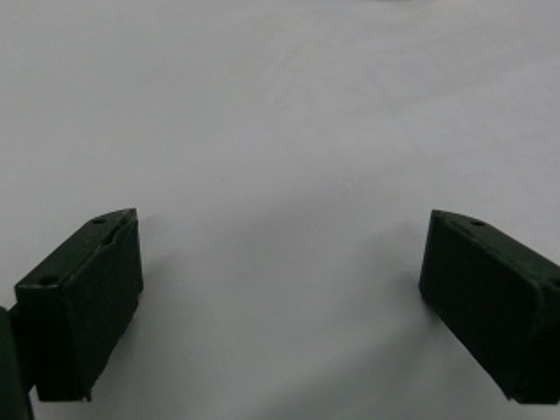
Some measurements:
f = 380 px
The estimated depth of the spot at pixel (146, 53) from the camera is 15 cm.
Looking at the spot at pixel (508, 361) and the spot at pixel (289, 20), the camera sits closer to the spot at pixel (508, 361).
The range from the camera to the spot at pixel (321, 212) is 12 cm.
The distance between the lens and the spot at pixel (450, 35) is 16 cm.
